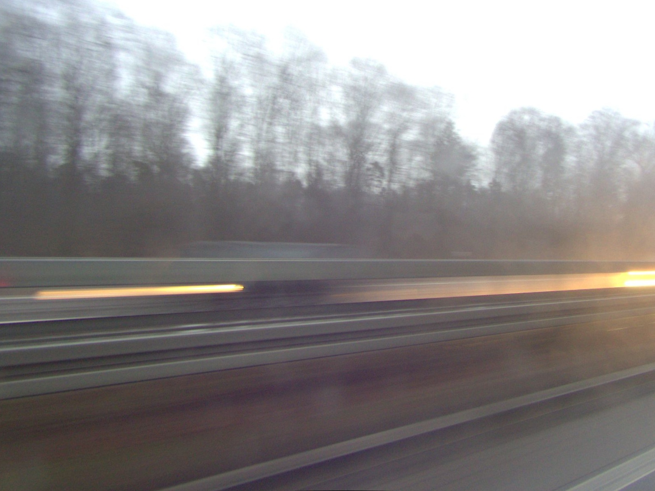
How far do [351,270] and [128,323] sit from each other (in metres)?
1.96

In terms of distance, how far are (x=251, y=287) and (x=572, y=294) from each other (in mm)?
5081

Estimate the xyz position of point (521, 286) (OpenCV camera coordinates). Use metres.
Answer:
(2.81, 0.57, 5.72)

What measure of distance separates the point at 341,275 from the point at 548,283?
3462mm

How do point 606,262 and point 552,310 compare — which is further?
point 606,262

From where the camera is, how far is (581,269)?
18.9ft

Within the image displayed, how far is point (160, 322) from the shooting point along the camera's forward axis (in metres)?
3.43

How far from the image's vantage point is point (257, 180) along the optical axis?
186 feet

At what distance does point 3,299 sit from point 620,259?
304 inches

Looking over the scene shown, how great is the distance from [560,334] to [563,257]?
51.6 inches

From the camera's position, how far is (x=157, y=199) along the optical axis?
31.7 m

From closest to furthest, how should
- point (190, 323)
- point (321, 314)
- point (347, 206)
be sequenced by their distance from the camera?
point (190, 323) → point (321, 314) → point (347, 206)

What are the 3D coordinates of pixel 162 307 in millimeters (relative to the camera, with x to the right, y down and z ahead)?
(-1411, 509, 3512)

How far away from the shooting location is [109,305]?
127 inches

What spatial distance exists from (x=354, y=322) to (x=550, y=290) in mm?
3288

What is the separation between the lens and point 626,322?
6904 mm

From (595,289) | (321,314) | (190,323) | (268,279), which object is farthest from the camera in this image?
(595,289)

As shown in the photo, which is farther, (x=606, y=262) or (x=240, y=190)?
(x=240, y=190)

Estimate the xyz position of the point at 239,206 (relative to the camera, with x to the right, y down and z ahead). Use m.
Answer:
(-8.20, -3.52, 38.29)

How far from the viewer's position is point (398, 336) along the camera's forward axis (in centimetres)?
391

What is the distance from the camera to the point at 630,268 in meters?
6.48

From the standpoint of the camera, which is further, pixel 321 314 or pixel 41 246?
pixel 321 314

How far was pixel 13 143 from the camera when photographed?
31496 mm
